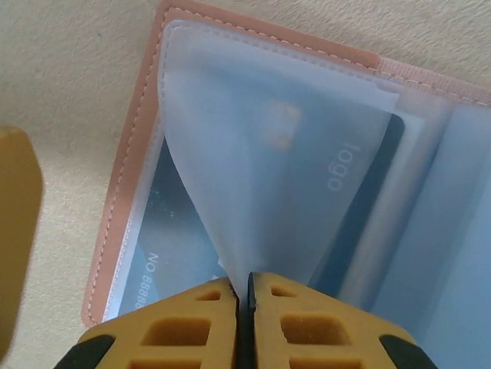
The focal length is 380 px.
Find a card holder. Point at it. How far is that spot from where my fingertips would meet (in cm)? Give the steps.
Where the fingertips would meet: pixel (247, 291), depth ≈ 9.4 cm
Card holder: pixel (434, 131), depth ≈ 8.7 cm
Ahead = object depth − fingertip depth = 8.7 − 9.4 = -0.7 cm
Right of the fingertips ≈ 4.3 cm
Down from the fingertips ≈ -3.9 cm
Total distance = √(ahead² + right² + down²) = √((-0.7)² + 4.3² + (-3.9)²) = 5.8 cm
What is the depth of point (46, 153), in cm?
12.4
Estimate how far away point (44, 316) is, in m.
0.13
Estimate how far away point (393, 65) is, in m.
0.09
